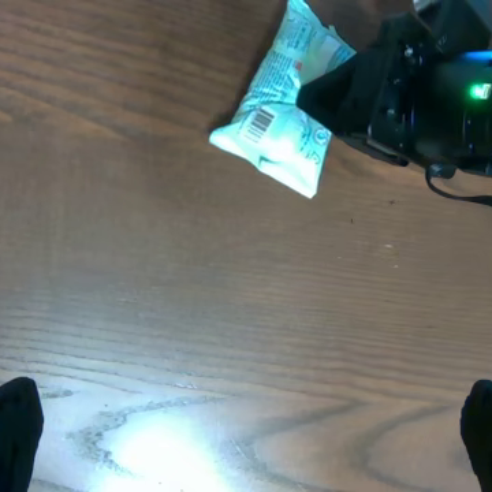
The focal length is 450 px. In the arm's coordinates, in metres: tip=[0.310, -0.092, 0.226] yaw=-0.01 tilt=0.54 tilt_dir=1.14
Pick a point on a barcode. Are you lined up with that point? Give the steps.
Barcode: at (263, 120)
Spot straight below the gripper: (172, 302)
Error right in the picture ≈ 0.059 m
Error up in the picture ≈ 0.129 m
Picture right, in the arm's axes = (cos(yaw), sin(yaw)) = (cos(-0.01), sin(-0.01)) = (1.000, -0.010)
Picture up, in the arm's axes = (-sin(yaw), cos(yaw)) = (0.010, 1.000)
Move = error right · picture right + error up · picture up = 0.059 · (1.000, -0.010) + 0.129 · (0.010, 1.000) = (0.060, 0.128) m
New position = tip + move = (0.310, -0.092) + (0.060, 0.128) = (0.370, 0.036) m
Length of the move = √(0.060² + 0.128²) = 0.141 m
Lined up (within 0.02 m)? 0.141 ≥ 0.02, so no
